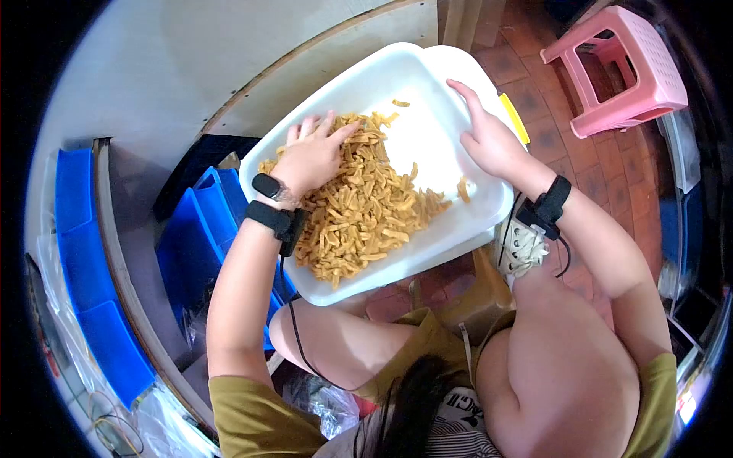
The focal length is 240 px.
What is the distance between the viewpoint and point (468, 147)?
0.275m

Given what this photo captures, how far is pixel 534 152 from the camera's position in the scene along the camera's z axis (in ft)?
2.053

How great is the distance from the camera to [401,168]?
43.6cm

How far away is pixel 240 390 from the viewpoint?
6.42 inches

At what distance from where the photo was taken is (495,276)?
517 millimetres

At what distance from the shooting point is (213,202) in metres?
0.441

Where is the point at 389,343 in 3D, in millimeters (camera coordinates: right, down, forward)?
(13, 209, 423)

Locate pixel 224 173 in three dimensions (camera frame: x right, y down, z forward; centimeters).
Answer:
(-38.8, -15.3, 46.1)

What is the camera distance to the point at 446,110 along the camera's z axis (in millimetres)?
382

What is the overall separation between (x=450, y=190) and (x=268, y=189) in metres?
0.320

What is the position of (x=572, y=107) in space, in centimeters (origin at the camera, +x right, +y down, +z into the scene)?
(69.1, -47.0, 54.5)

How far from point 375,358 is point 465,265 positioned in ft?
1.544

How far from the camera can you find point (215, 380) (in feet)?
0.524

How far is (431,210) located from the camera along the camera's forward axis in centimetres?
43.0
